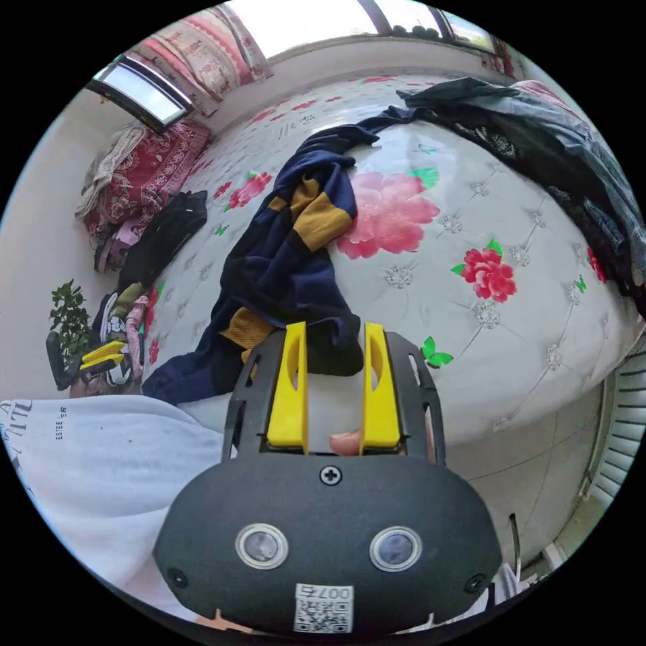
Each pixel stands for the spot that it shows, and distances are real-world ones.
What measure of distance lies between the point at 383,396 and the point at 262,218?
367 millimetres

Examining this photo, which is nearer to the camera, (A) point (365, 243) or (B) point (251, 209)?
(A) point (365, 243)

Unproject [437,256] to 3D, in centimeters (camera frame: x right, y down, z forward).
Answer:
(15.8, -9.8, 21.9)

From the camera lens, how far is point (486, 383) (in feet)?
0.546

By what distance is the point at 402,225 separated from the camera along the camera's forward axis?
0.246 metres

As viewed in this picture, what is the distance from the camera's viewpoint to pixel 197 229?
49.6 centimetres

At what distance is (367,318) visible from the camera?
23.8 centimetres

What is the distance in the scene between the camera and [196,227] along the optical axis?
0.489 metres

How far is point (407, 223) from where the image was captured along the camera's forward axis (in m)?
0.244

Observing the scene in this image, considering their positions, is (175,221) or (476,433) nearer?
(476,433)

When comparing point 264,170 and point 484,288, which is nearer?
point 484,288

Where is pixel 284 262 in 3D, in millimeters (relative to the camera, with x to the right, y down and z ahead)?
(-54, -99, 272)

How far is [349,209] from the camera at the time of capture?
0.274 meters

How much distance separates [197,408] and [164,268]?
1.820ft

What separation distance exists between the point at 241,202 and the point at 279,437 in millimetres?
577

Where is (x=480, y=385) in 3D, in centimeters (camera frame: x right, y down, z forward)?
(18.5, 6.6, 16.9)

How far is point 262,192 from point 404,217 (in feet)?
1.215

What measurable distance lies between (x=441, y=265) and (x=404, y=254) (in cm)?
5.4

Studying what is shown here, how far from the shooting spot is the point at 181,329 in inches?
16.16

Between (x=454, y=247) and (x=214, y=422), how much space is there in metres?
0.483

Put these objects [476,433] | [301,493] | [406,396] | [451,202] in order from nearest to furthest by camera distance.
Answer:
[301,493] → [406,396] → [476,433] → [451,202]

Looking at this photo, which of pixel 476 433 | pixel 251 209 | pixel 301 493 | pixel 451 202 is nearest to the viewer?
pixel 301 493

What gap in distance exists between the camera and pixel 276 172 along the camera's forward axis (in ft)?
1.353
